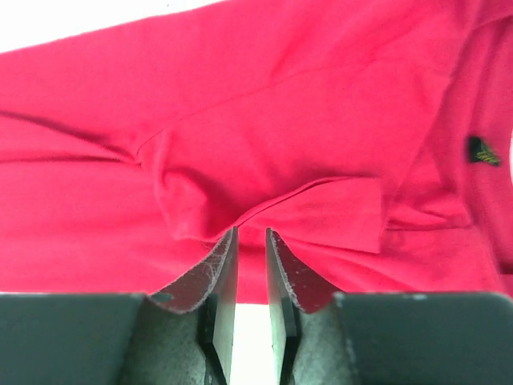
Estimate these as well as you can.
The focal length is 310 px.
In the picture, would the small black tag at pixel (479, 152) be moved right or left to get to the red cloth at pixel (316, 120)?
(A) left
(B) right
Answer: A
Would 37 millimetres of travel straight ahead put the fingertips short of the red cloth at pixel (316, 120)?
(A) Yes
(B) No
Answer: A
